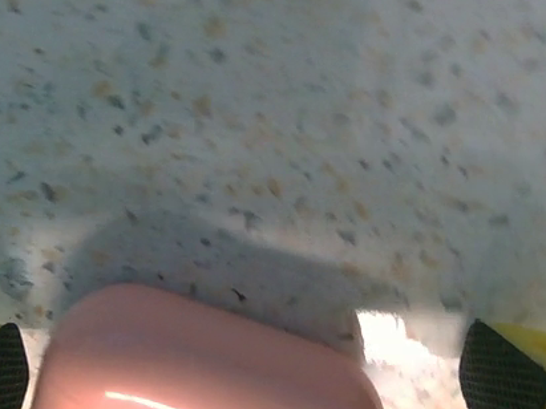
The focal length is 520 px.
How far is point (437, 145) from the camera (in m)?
0.09
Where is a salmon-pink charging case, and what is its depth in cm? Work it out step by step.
Pixel: (160, 381)
Edge pixels: (39, 377), (367, 377)
Span in the image = 367 − 39 = 328 px
True span ≈ 5.7 cm
Distance = focal length × true span ÷ span in the image = 520 × 5.7 ÷ 328 = 9.0 cm
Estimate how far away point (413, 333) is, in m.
0.10
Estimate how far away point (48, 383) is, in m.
0.09
